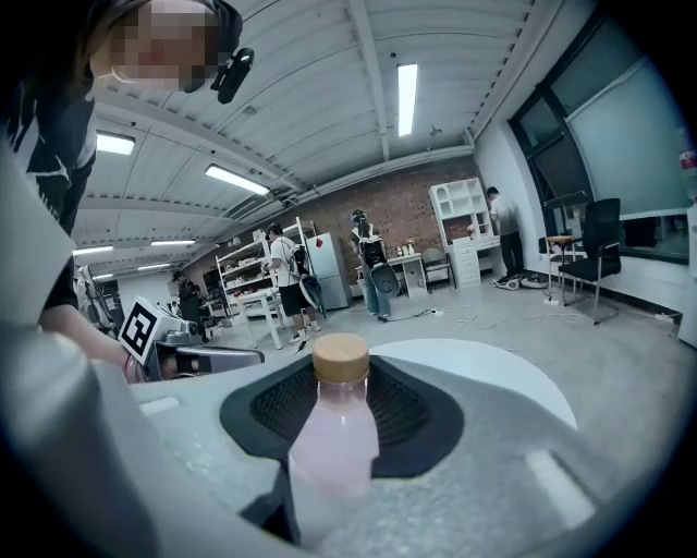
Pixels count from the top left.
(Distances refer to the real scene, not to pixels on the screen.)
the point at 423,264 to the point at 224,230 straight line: 5.5 m.
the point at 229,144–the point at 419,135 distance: 3.1 m.
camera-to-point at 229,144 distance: 1.6 m.
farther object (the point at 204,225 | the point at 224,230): The point at 224,230.
